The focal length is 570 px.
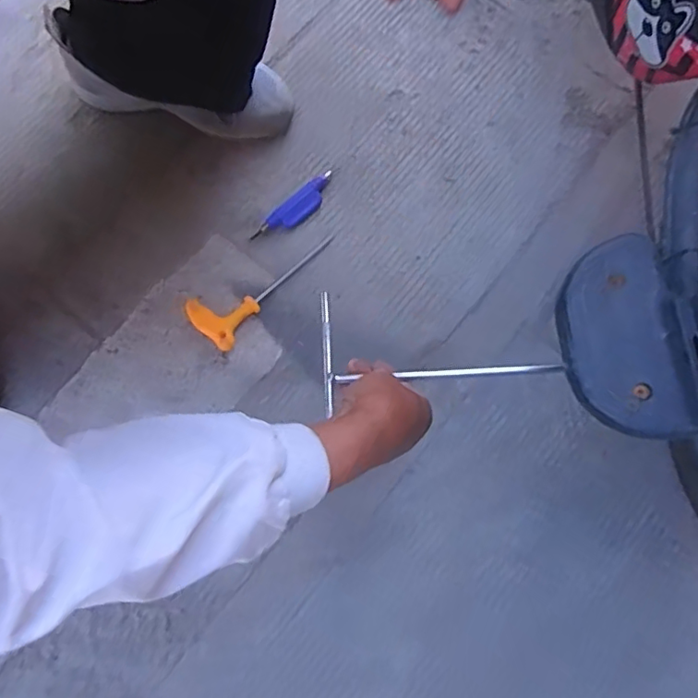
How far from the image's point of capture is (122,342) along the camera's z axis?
59.6 centimetres

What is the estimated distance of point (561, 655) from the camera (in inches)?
21.23

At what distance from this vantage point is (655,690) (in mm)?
534

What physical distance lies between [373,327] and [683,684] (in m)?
0.449

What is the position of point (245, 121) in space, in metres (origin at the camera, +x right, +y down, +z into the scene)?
(-0.112, -0.246, 0.616)

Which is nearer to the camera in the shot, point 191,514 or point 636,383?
point 191,514

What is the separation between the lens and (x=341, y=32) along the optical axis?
68.2 centimetres

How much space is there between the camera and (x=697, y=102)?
45.2 centimetres

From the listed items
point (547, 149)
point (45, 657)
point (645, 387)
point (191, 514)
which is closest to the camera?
point (191, 514)

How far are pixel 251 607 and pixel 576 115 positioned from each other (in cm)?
63.4

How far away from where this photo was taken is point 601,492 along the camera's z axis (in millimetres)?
565

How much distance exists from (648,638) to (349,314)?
0.428 meters

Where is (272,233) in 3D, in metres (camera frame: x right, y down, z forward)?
(-0.083, -0.126, 0.618)

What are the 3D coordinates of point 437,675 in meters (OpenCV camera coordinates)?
(0.082, 0.305, 0.532)

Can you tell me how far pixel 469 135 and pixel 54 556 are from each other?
1.915ft

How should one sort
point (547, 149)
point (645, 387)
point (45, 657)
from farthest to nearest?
point (547, 149) → point (45, 657) → point (645, 387)

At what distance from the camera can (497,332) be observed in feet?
1.974

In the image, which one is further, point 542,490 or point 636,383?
point 542,490

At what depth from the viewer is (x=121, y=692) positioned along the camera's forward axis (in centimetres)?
52.5

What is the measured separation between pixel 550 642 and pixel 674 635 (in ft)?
0.390

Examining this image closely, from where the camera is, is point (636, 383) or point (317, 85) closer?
point (636, 383)

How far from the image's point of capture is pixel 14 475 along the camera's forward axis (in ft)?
0.816

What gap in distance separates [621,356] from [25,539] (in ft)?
1.232
